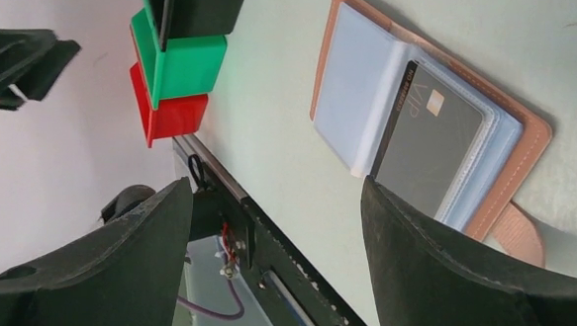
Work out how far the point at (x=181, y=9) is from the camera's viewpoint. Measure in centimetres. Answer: 38.8 cm.
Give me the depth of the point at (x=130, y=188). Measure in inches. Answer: 21.8 in.
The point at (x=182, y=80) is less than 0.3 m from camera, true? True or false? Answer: False.
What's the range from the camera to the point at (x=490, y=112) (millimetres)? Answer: 180 mm.
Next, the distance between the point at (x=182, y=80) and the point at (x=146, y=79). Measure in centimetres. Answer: 6.6 cm.
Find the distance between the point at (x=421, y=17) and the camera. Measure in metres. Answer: 0.217 m.
